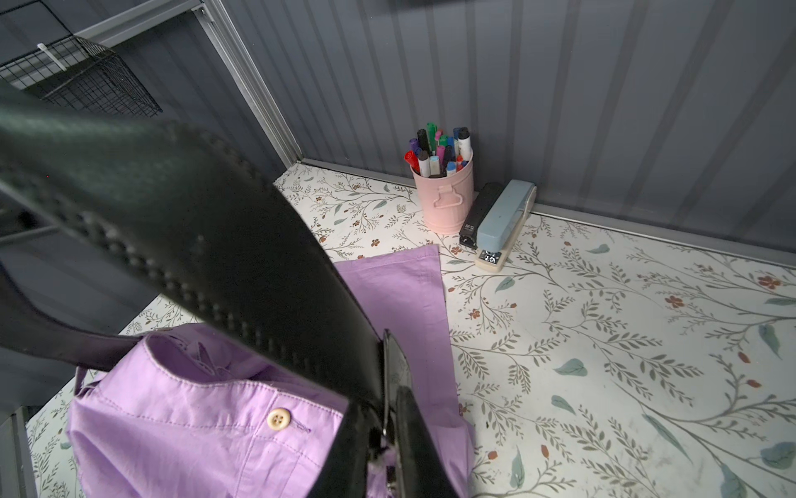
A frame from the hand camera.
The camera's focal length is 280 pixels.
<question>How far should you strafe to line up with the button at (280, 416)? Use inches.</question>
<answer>Approximately 3.2in to the left.</answer>
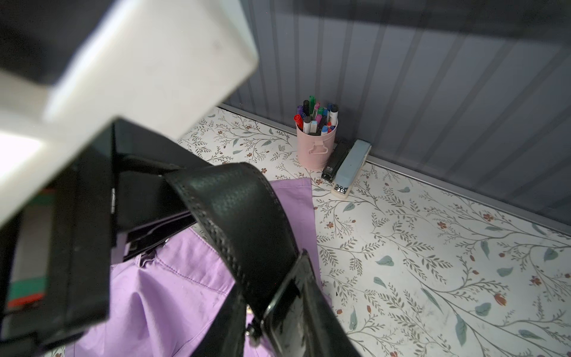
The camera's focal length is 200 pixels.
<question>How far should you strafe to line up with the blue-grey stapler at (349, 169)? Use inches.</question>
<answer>Approximately 6.1in to the right.</answer>
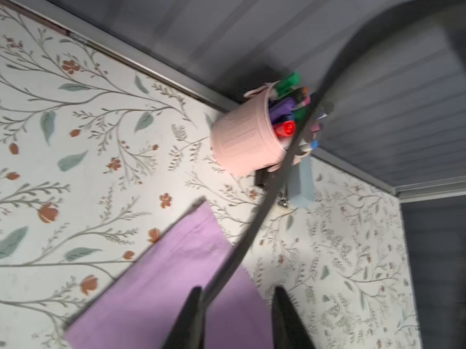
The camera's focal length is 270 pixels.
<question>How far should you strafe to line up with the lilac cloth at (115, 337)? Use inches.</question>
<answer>Approximately 4.6in to the left.</answer>
